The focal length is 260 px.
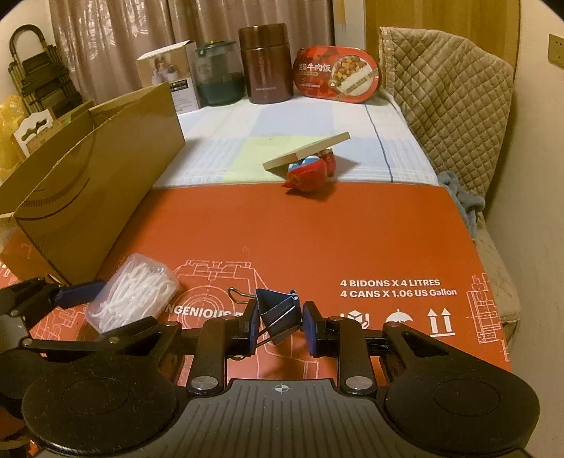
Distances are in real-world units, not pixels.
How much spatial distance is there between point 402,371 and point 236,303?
175 millimetres

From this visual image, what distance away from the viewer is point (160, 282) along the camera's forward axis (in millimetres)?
202

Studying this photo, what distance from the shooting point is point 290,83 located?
53.7cm

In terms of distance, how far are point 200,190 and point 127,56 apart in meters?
1.55

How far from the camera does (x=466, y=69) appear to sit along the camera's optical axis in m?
0.43

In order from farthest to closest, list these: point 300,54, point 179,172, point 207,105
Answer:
point 207,105, point 300,54, point 179,172

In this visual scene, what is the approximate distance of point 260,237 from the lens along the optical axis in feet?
0.89

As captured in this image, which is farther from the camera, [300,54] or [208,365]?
[300,54]

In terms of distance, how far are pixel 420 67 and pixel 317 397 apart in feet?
2.37

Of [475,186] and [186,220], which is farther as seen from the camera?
[475,186]

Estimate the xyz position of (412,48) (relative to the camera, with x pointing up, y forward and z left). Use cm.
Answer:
(47.5, 45.0, -31.7)

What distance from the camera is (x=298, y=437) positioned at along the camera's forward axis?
4.1 cm

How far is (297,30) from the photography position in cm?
101.7

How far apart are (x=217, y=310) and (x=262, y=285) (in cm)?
4.6

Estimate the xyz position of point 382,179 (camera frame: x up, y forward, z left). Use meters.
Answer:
(0.082, 0.317, -0.129)

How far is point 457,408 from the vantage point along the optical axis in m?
0.04

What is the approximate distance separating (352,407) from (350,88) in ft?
1.97

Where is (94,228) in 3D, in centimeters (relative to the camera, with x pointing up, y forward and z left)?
(1.7, 24.8, 22.0)

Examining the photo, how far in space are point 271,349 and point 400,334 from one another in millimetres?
131

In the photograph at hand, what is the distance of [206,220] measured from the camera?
297 mm

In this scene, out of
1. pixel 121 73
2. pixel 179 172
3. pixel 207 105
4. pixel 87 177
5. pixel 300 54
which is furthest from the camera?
pixel 121 73

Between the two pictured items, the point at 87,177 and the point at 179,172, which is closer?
the point at 87,177

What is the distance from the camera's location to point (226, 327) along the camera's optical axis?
86 millimetres
